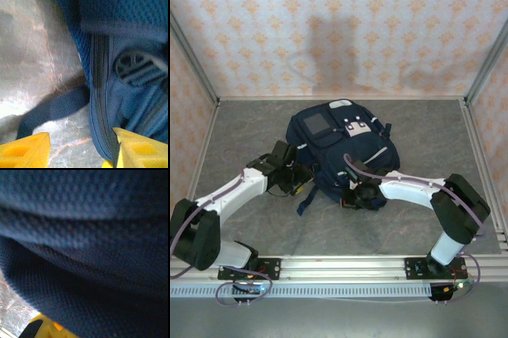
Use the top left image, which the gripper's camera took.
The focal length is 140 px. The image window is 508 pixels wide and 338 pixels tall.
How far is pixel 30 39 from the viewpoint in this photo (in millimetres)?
126

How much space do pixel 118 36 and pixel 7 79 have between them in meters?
0.106

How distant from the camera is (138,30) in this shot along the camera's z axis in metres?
0.091

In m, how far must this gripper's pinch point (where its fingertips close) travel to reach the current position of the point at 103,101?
0.044

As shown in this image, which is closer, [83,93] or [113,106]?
[113,106]

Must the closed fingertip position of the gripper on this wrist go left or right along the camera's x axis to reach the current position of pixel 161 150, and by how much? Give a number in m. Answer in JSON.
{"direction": "right", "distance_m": 0.038}

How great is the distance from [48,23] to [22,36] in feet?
0.090

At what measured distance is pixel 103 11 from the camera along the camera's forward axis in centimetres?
8.9

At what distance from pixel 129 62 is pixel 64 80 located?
0.081 metres

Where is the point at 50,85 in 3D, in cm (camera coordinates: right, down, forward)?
(-3.7, 0.2, 15.3)

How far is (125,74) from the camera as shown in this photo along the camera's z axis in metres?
0.109

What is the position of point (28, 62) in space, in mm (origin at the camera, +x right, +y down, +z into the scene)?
(-54, -21, 132)

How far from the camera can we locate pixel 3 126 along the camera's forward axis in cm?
14.1

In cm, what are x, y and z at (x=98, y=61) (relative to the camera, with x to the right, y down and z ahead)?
(1.1, -1.8, 11.0)

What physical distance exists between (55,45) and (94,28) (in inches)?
2.31

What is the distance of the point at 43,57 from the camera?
0.138 meters

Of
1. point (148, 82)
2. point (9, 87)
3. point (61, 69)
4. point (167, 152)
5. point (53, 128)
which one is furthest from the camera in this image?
point (53, 128)

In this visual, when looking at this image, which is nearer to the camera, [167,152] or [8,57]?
[167,152]

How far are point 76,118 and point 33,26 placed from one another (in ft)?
0.416

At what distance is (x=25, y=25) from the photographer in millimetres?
120

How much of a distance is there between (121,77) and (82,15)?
55mm

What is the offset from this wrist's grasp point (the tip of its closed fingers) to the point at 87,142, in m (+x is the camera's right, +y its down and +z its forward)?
(0.008, 0.060, 0.128)

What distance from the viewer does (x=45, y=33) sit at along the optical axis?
0.429 feet

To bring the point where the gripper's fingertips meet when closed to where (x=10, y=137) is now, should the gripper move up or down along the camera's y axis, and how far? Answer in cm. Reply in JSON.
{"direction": "down", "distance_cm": 2.5}

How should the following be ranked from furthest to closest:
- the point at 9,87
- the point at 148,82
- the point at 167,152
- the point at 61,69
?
1. the point at 61,69
2. the point at 9,87
3. the point at 148,82
4. the point at 167,152

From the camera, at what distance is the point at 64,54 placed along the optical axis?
0.149 m
